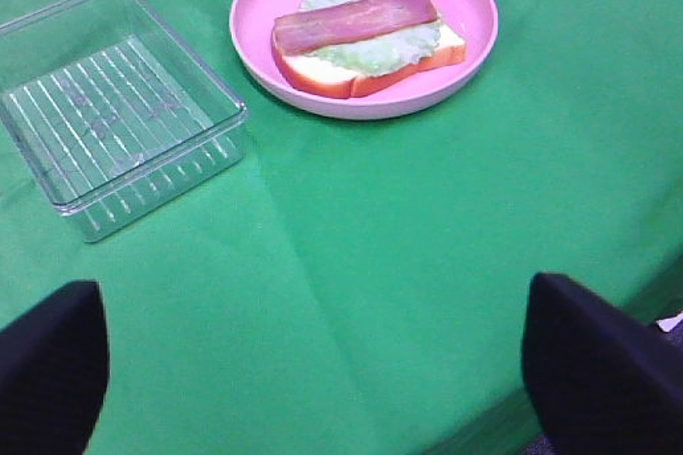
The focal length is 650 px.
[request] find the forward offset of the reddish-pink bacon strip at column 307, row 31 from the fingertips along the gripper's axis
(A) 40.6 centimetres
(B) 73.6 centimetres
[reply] A
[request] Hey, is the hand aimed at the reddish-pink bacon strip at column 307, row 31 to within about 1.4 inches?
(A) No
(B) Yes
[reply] B
